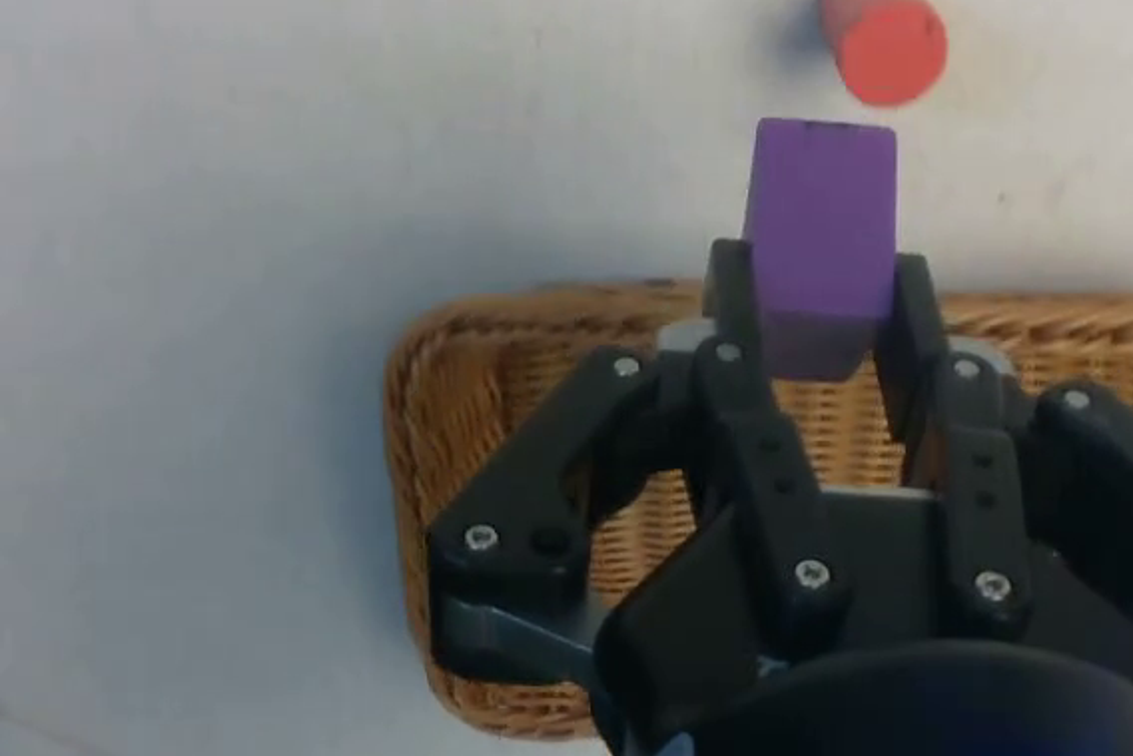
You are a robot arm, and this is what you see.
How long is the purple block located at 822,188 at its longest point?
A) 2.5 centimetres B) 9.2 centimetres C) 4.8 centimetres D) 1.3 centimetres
C) 4.8 centimetres
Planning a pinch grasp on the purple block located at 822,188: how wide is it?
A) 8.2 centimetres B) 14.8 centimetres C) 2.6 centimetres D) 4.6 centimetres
C) 2.6 centimetres
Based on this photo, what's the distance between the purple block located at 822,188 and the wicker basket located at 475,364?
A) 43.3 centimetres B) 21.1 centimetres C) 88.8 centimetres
B) 21.1 centimetres
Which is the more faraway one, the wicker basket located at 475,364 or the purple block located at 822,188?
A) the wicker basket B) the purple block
A) the wicker basket
